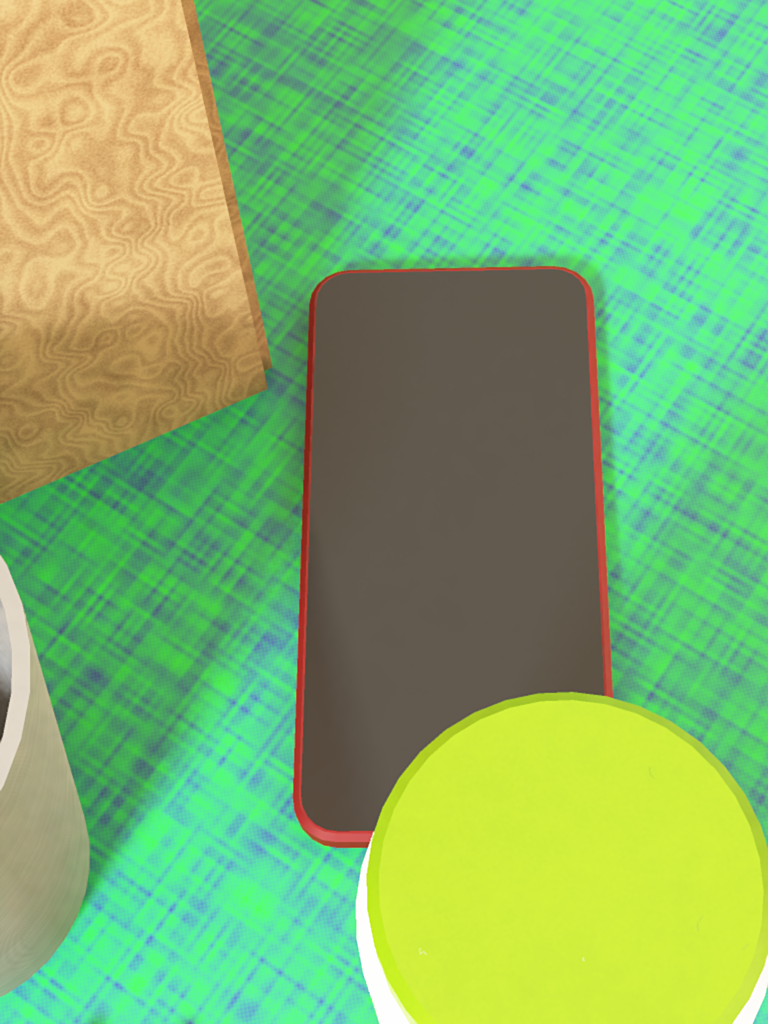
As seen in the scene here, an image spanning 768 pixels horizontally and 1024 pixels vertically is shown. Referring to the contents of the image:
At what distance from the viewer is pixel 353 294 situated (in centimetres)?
44.0

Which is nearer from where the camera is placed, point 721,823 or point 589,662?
point 721,823

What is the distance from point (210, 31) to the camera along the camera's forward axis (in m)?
0.49

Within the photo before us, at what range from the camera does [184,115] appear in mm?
339

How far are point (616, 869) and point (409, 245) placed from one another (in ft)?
0.77

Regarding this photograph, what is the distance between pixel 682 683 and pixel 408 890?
0.516ft

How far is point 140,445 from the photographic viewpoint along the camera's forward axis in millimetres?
434

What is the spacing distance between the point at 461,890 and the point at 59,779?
101 mm

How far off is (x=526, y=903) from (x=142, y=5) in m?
0.17

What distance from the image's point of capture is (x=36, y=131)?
1.064 feet

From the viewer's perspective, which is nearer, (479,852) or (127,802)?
(479,852)

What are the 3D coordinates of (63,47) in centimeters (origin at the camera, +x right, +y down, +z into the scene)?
(-5.6, -8.2, 30.9)

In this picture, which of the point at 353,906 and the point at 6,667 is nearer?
the point at 6,667

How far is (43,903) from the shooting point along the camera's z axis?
0.34 m

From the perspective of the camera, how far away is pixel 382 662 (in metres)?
0.40

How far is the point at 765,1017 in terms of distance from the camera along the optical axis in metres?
0.37

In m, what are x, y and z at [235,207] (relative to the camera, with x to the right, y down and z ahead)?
(-0.032, -0.066, 0.379)

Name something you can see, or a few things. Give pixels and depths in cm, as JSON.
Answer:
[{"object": "phone", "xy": [441, 520], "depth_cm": 41.2}]
